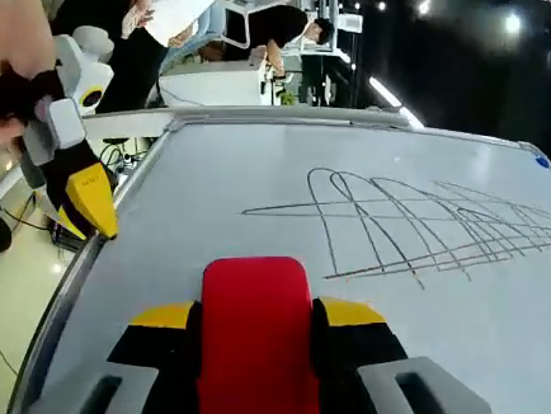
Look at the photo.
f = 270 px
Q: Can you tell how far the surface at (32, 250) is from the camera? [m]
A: Roughly 0.676 m.
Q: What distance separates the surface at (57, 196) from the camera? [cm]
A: Roughly 15.0 cm.
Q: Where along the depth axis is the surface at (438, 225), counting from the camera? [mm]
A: Roughly 178 mm.
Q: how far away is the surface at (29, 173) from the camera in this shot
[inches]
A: Roughly 5.4 in.
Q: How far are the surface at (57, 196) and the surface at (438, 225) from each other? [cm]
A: Roughly 28.5 cm.
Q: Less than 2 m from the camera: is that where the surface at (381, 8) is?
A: Nope.
